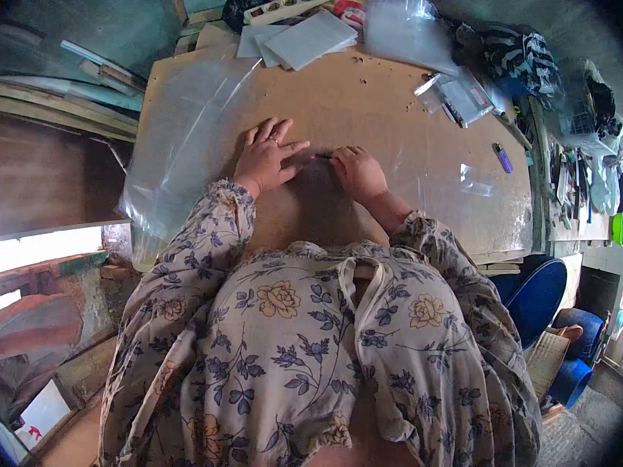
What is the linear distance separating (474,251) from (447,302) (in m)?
0.366

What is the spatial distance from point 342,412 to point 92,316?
1.842 m

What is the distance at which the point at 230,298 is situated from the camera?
0.650 ft

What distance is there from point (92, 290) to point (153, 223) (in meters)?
1.426

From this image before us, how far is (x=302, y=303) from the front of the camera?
0.184 meters

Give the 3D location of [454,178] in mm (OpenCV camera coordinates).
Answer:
(315, -119, 448)

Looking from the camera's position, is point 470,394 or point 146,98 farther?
point 146,98

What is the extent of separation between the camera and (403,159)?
44.4 centimetres

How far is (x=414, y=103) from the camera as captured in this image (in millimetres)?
439

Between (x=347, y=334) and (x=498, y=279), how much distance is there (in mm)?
720

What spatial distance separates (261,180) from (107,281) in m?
1.675

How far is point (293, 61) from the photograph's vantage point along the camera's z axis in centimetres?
41.3

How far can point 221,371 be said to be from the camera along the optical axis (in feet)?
0.451

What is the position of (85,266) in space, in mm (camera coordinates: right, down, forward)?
(-1466, 222, 1026)

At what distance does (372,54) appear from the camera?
42.8 centimetres

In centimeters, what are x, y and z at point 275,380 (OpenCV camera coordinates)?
(-2.3, 10.0, 14.0)

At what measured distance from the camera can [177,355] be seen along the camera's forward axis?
0.142 m

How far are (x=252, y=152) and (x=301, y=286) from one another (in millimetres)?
287

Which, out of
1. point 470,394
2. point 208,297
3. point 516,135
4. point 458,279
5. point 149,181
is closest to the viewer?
point 470,394

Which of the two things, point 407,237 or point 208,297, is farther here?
point 407,237

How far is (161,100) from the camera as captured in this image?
1.303ft

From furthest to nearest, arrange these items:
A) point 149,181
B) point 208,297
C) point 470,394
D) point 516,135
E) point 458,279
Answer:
point 516,135, point 149,181, point 458,279, point 208,297, point 470,394
